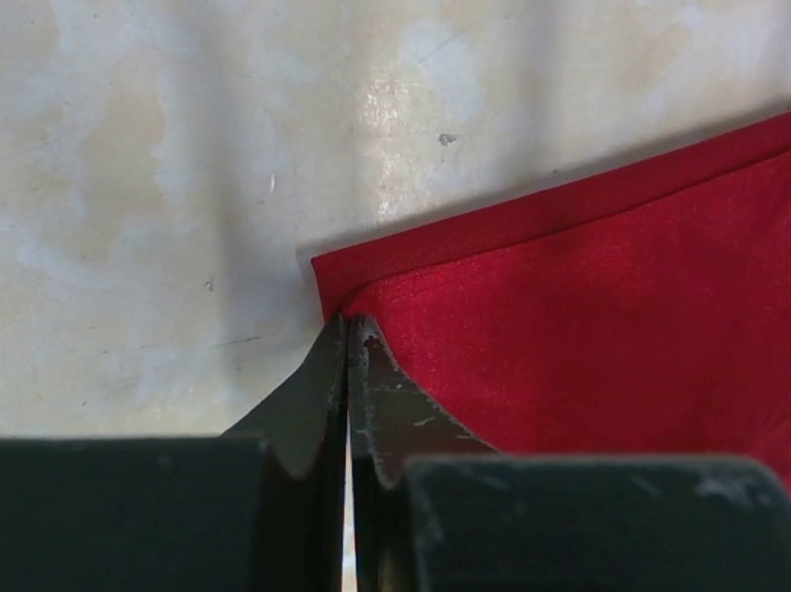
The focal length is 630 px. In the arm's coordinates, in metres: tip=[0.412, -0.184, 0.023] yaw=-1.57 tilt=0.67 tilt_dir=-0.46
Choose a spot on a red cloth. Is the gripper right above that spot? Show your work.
Red cloth: at (693, 304)
Going straight down, the gripper lands at: (345, 325)
Offset right in the picture: about 0.109 m
Offset up in the picture: about -0.006 m, ignoring height (the point only appears above the landing spot because of the viewpoint)
Picture right, in the arm's axes = (cos(yaw), sin(yaw)) = (cos(-1.57), sin(-1.57)) = (0.001, -1.000)
Picture up, in the arm's axes = (-sin(yaw), cos(yaw)) = (1.000, 0.001)
Move = offset right * picture right + offset up * picture up = 0.109 * (0.001, -1.000) + (-0.006) * (1.000, 0.001) = (-0.006, -0.109) m
New position = tip + move = (0.412, -0.184) + (-0.006, -0.109) = (0.406, -0.293) m
Length of the move = sqrt((-0.006)^2 + (-0.109)^2) = 0.109 m
Lined up (within 0.02 m)? 0.109 >= 0.02, so no
